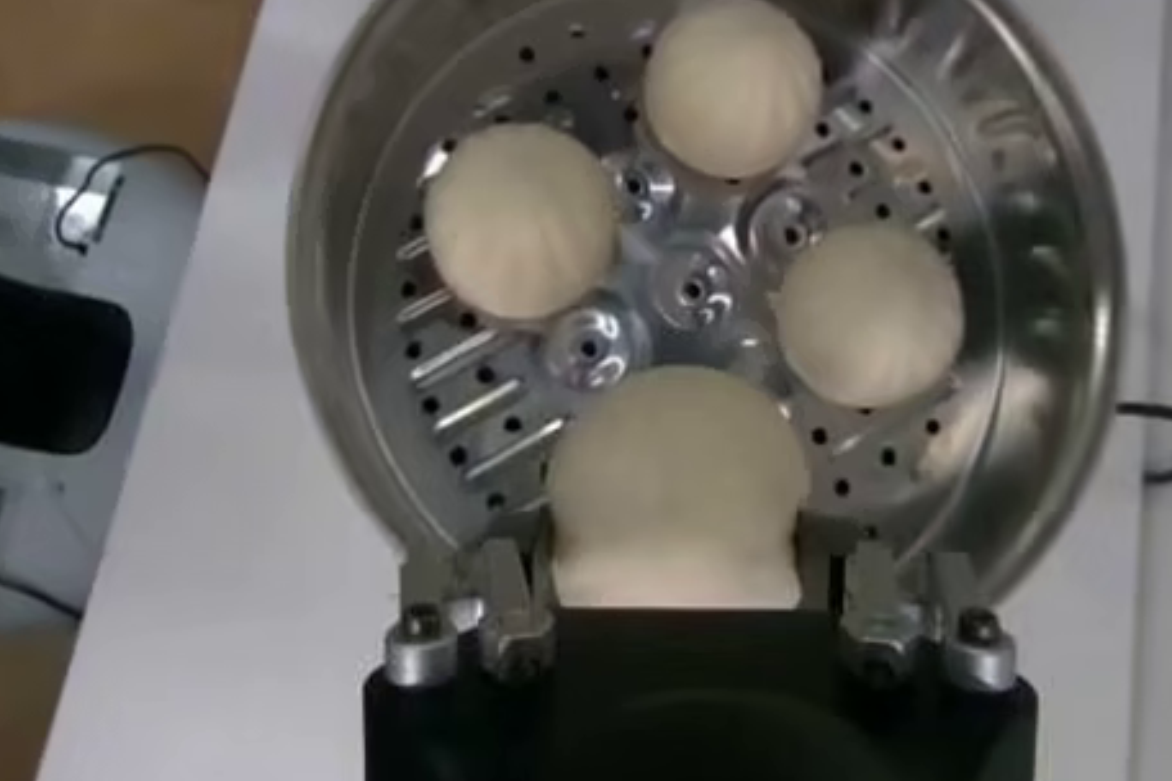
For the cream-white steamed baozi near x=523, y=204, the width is 7.1 cm.
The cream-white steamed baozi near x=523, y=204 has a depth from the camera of 31.0 cm.
